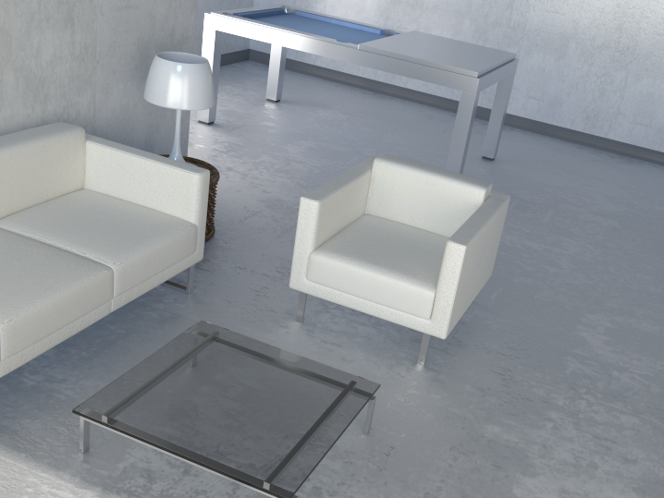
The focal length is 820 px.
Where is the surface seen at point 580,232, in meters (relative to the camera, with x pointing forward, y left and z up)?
(5.35, -1.65, 0.11)

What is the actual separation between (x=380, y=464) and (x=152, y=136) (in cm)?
253

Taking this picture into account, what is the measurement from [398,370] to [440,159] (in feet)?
10.6

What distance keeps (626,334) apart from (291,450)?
2.21 metres

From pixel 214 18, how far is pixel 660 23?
380 centimetres

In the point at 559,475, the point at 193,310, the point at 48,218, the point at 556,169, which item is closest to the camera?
the point at 559,475

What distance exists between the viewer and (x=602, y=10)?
710 cm

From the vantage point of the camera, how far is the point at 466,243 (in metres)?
3.29

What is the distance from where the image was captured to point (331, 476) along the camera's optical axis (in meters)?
2.78

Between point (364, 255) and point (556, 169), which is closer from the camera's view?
point (364, 255)

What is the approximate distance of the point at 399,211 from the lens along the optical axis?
3.98 m

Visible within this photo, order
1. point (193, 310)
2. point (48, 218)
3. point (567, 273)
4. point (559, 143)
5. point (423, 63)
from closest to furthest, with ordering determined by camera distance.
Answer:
1. point (48, 218)
2. point (193, 310)
3. point (567, 273)
4. point (423, 63)
5. point (559, 143)

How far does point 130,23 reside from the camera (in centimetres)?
420

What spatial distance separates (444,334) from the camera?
342 cm

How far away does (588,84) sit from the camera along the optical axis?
24.1 feet

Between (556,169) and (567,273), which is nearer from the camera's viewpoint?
(567,273)

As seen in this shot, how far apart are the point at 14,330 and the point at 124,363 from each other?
0.56 metres

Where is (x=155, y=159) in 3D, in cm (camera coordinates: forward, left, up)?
(368, 77, 40)

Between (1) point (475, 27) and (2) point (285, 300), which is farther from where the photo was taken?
(1) point (475, 27)

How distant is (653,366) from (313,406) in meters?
1.87

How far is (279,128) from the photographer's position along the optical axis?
6.53 metres

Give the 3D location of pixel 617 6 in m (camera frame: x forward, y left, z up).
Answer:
(7.03, -2.48, 2.12)

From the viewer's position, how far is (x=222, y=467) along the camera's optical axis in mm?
2470
